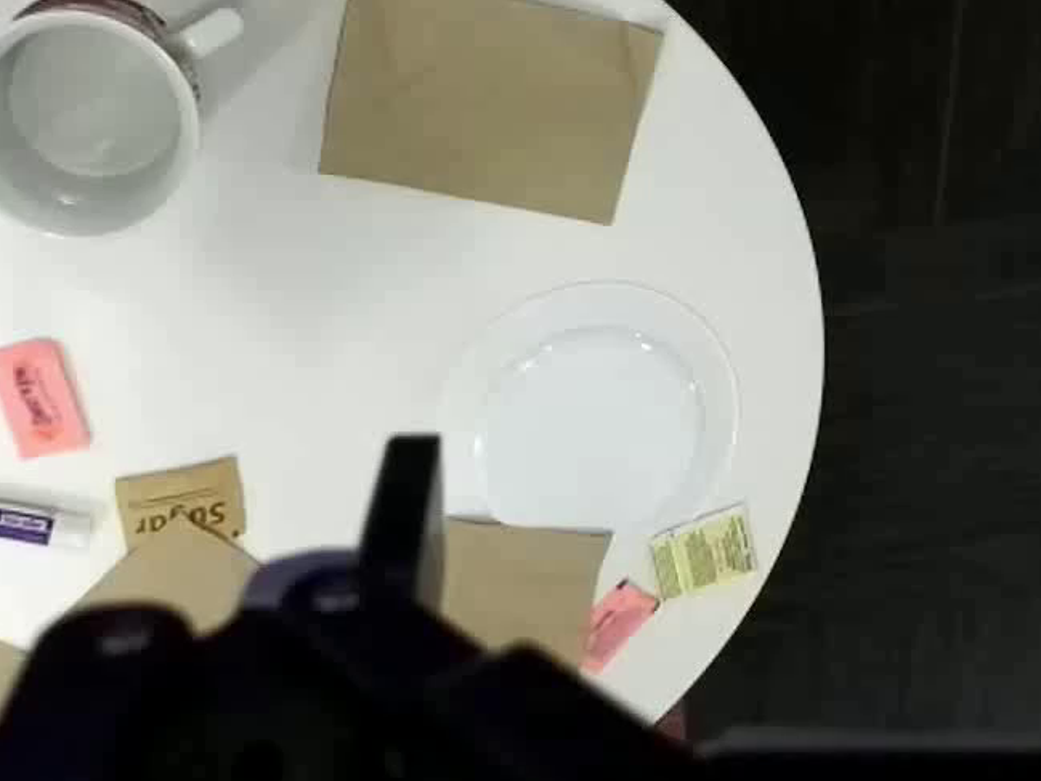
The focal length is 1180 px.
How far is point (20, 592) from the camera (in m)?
0.632
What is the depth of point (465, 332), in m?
0.638
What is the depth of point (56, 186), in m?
0.519
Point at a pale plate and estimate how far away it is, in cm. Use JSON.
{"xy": [592, 422], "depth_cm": 67.7}
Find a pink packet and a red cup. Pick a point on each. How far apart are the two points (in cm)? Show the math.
Pink packet: at (37, 396), depth ~ 59.4 cm
Red cup: at (79, 127), depth ~ 53.6 cm
Difference across the image ~ 13.2 cm
Depth difference = 59.4 - 53.6 = 5.8 cm
Total distance = sqrt(difference across the image**2 + depth difference**2) = sqrt(13.2**2 + 5.8**2) = 14.4 cm
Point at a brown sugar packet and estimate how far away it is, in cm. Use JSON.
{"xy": [182, 499], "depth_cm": 63.5}
